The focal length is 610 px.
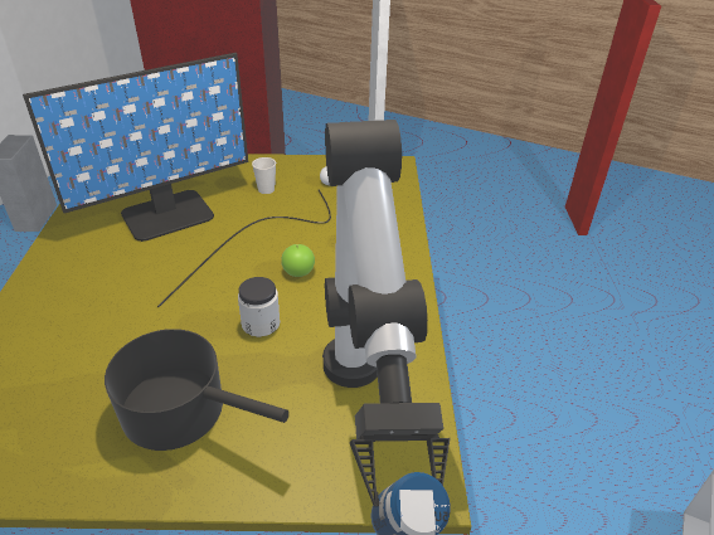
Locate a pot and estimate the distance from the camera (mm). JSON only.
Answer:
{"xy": [170, 383], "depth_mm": 1222}

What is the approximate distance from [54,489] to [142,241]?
705 millimetres

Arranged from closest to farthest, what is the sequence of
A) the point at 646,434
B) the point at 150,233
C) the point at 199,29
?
the point at 150,233 → the point at 646,434 → the point at 199,29

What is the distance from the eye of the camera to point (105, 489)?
3.434ft

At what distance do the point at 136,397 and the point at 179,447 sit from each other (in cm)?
15.5

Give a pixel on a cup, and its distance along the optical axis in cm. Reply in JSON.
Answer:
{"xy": [265, 174], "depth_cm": 172.2}

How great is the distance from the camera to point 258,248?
61.96 inches

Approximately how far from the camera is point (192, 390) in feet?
3.967

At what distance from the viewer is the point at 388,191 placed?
88.1 cm

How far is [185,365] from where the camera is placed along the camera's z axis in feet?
4.085

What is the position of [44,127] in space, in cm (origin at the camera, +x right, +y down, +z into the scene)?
(-70.9, -31.7, 137.0)

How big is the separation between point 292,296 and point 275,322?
12.5cm

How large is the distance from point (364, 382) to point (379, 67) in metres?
1.338

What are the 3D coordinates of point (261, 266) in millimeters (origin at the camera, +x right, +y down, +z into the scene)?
(-239, -3, 1519)

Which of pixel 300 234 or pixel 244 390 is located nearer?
pixel 244 390

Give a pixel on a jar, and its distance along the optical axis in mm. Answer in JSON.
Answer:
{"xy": [258, 306], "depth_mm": 1273}

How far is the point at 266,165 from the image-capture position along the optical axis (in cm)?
177.1

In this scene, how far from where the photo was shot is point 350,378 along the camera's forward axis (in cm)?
120.8

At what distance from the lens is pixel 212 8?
7.817 feet

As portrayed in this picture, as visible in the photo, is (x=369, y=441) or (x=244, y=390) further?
(x=244, y=390)
